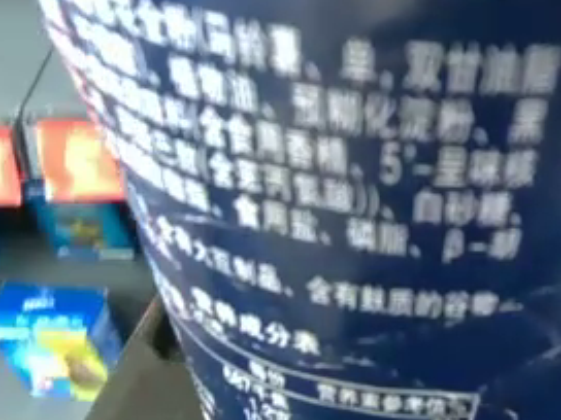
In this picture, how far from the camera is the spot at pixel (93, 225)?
0.728 m
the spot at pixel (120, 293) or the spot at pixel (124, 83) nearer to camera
the spot at pixel (124, 83)
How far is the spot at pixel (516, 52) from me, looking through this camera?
0.034 m
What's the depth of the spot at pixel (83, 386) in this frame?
0.647 m
